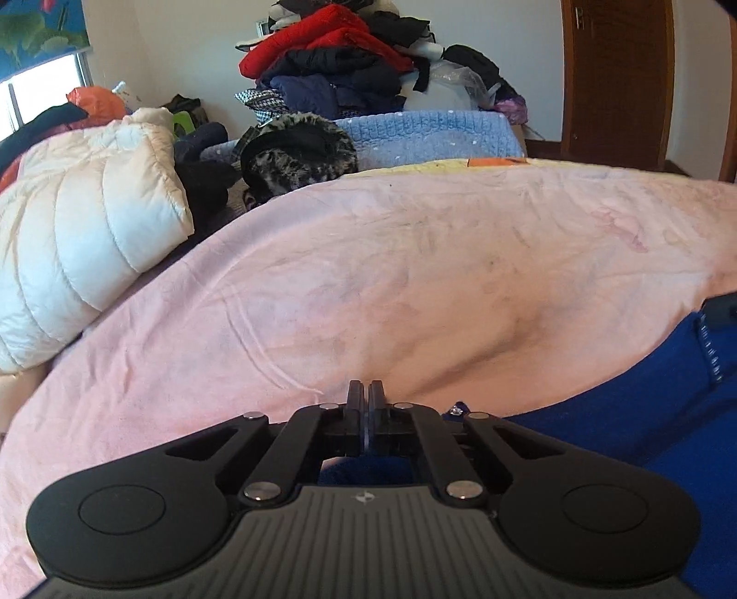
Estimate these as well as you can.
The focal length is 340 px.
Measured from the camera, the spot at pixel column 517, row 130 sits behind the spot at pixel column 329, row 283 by 121.7 cm.
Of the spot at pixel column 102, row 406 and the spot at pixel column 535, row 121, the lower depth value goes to the spot at pixel column 102, row 406.
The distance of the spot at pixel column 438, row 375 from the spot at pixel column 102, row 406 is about 23.5 cm.
